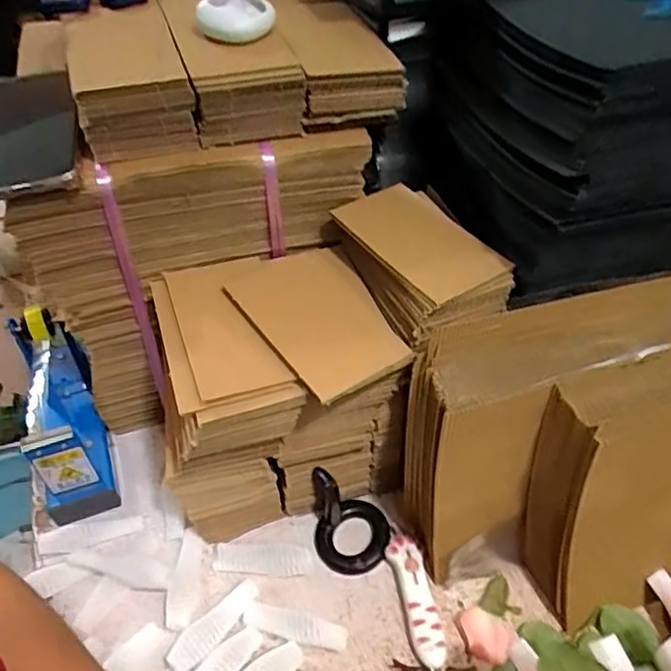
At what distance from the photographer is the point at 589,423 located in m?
0.413

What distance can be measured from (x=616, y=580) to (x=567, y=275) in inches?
10.46

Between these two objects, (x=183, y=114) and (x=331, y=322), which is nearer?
(x=183, y=114)

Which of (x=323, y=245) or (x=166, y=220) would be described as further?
(x=323, y=245)

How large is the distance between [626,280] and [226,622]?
423 mm

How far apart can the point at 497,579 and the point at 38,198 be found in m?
0.493

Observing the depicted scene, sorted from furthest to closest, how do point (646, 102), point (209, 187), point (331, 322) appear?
point (331, 322) > point (209, 187) > point (646, 102)

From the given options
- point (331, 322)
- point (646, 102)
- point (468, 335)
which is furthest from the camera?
point (331, 322)

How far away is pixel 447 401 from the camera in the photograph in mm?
416

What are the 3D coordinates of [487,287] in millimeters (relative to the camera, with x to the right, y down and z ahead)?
(117, -37, 461)

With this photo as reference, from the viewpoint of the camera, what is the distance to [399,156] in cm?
62.4

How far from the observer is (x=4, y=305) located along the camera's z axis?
2394 mm

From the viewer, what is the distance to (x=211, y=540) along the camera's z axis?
0.568 meters

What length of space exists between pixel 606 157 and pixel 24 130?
1.485 feet

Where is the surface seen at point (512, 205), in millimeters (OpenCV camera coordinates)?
(139, -103, 471)

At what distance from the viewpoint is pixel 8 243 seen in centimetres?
242.8

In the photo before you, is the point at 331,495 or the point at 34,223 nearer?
the point at 34,223

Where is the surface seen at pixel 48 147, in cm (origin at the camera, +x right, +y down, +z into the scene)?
(-25.1, -16.4, 52.4)

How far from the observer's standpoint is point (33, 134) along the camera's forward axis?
506mm

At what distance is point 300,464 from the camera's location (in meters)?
0.518

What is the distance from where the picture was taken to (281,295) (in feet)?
1.710

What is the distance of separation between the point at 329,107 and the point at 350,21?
167mm

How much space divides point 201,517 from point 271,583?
0.085 meters
